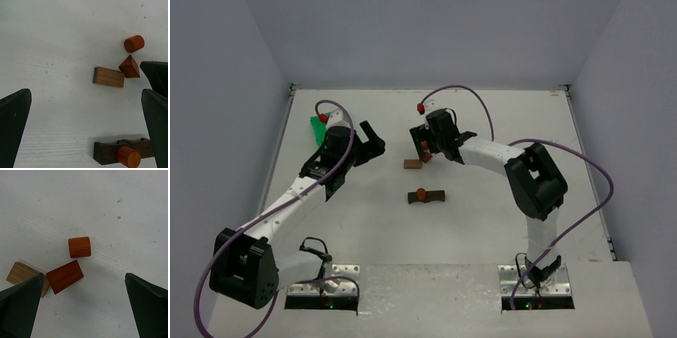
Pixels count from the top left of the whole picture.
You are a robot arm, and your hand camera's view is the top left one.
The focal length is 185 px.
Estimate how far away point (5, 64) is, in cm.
27.1
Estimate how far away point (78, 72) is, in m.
0.325
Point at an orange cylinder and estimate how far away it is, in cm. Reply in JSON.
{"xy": [130, 157], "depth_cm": 29.2}
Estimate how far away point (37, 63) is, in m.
0.293
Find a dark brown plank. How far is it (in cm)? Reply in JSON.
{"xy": [105, 150], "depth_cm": 30.4}
